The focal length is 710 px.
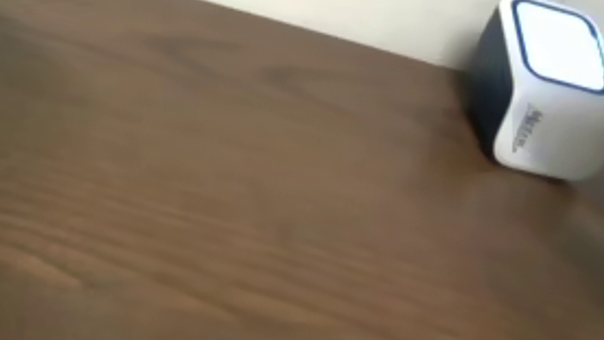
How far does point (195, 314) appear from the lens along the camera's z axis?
0.309 metres

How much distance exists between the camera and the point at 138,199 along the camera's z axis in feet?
1.174

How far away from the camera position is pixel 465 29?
605 mm

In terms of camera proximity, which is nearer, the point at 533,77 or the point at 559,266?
the point at 559,266

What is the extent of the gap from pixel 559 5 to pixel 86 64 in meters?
0.356

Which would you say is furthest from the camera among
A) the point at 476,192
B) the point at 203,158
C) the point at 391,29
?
the point at 391,29

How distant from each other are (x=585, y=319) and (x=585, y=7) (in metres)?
0.298

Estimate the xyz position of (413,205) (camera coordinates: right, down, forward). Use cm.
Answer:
(6.6, 2.2, 43.8)

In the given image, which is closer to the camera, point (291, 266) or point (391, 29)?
point (291, 266)

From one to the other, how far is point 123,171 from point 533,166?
0.957ft

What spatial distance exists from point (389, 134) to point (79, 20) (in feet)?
0.750

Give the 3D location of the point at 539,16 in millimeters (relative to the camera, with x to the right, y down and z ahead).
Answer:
(172, -112, 539)

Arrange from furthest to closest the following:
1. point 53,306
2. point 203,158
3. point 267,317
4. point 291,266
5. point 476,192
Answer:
point 476,192
point 203,158
point 291,266
point 267,317
point 53,306

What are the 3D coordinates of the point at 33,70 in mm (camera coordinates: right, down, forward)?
(-163, -60, 419)

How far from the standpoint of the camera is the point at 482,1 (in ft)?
1.945

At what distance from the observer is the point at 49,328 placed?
0.906ft

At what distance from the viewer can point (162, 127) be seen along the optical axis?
0.416 meters

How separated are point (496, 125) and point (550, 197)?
62 mm

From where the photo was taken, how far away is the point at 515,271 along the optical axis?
0.419 m

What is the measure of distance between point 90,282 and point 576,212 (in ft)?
1.113

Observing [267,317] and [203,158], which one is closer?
[267,317]

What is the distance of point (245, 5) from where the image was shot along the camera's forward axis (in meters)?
0.583

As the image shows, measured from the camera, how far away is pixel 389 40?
606 mm
